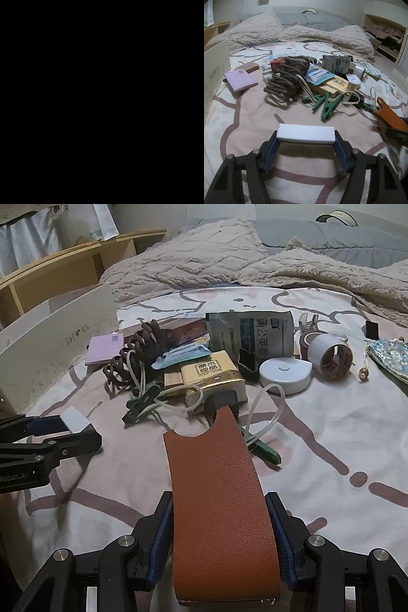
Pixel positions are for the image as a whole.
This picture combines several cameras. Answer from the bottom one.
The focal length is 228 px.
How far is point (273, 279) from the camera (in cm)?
47.4
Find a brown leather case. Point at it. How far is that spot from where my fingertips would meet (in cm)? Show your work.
Where the fingertips would meet: at (222, 502), depth ≈ 12.9 cm
Brown leather case: at (219, 503), depth ≈ 10.0 cm
Forward = object depth - fingertip depth = 10.0 - 12.9 = -2.9 cm
Right of the fingertips ≈ -0.2 cm
Down from the fingertips ≈ -0.8 cm
Distance = sqrt(forward^2 + right^2 + down^2) = sqrt((-2.9)^2 + (-0.2)^2 + (-0.8)^2) = 3.0 cm
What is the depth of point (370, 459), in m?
0.143
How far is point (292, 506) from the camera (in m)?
0.130
